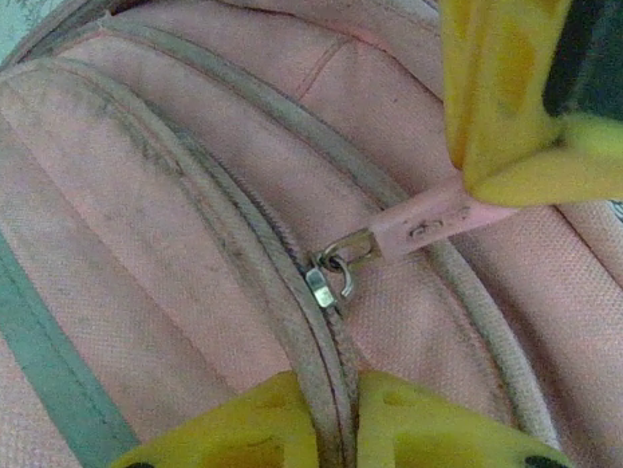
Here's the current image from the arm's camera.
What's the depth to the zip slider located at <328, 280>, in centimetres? 9.3
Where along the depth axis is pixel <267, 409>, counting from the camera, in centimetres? 7.9
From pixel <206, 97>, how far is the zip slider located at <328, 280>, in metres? 0.078
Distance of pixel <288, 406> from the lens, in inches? 3.2
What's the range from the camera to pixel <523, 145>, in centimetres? 5.9
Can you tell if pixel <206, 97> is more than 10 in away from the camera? No
